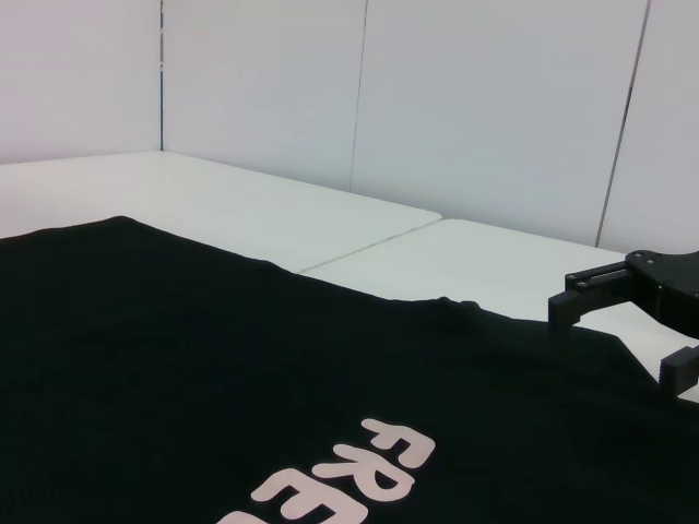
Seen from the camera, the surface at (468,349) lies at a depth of 474 mm.
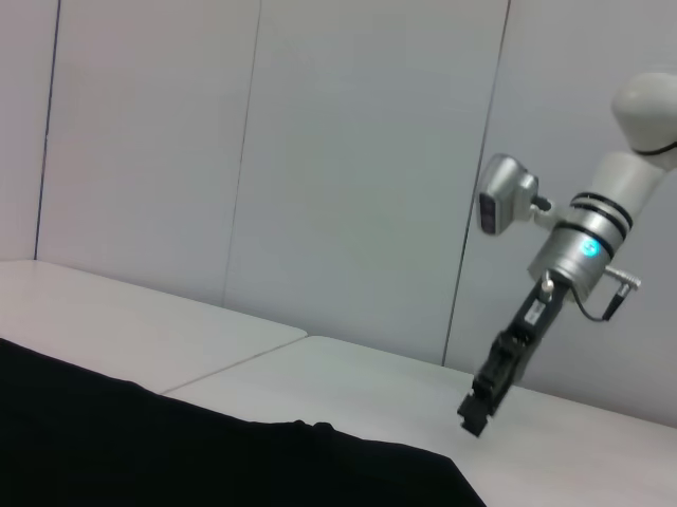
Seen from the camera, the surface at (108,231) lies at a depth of 1059 mm.
